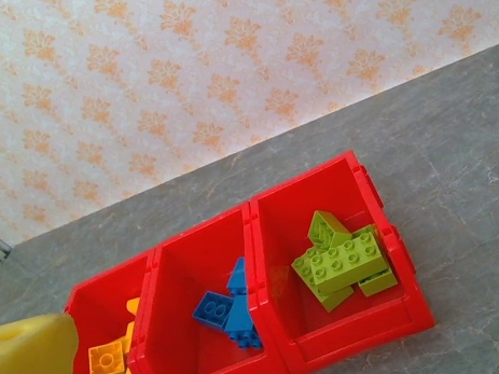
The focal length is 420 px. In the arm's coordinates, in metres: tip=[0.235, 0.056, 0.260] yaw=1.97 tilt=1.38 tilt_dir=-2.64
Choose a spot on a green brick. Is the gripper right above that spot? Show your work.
Green brick: pixel (329, 232)
Where the gripper would land: below the image
Gap right in the image ≈ -0.068 m
Gap up in the image ≈ 0.246 m
Image right, in the arm's axes = (cos(yaw), sin(yaw)) = (cos(1.97), sin(1.97)) = (-0.389, 0.921)
Image up, in the arm's axes = (-sin(yaw), cos(yaw)) = (-0.921, -0.389)
Move = gap right * image right + gap up * image up = -0.068 * (-0.389, 0.921) + 0.246 * (-0.921, -0.389) = (-0.200, -0.158) m
Target = tip + move = (0.235, 0.056) + (-0.200, -0.158) = (0.035, -0.102) m
Length of the move = sqrt((-0.200)^2 + (-0.158)^2) = 0.255 m
Lined up (within 0.02 m)? 0.255 >= 0.02, so no
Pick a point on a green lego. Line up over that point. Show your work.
Green lego: pixel (382, 280)
Where the gripper would land: below the image
Gap right in the image ≈ -0.030 m
Gap up in the image ≈ 0.183 m
Image right, in the arm's axes = (cos(yaw), sin(yaw)) = (cos(1.97), sin(1.97)) = (-0.389, 0.921)
Image up, in the arm's axes = (-sin(yaw), cos(yaw)) = (-0.921, -0.389)
Move = gap right * image right + gap up * image up = -0.030 * (-0.389, 0.921) + 0.183 * (-0.921, -0.389) = (-0.157, -0.099) m
Target = tip + move = (0.235, 0.056) + (-0.157, -0.099) = (0.078, -0.043) m
Length of the move = sqrt((-0.157)^2 + (-0.099)^2) = 0.186 m
Already lined up (within 0.02 m)? 0.186 >= 0.02, so no
